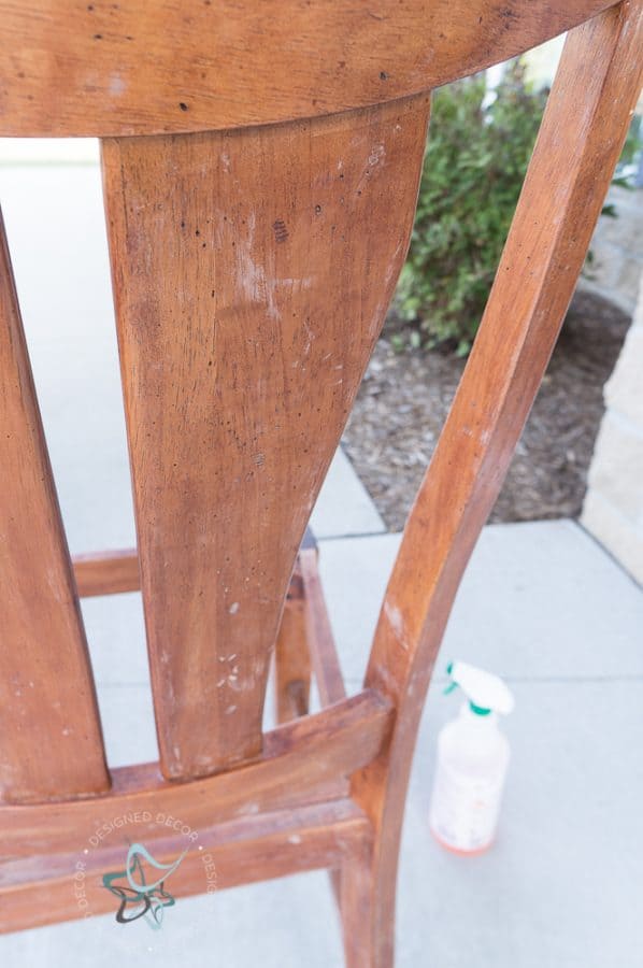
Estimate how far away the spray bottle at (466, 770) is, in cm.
134.9
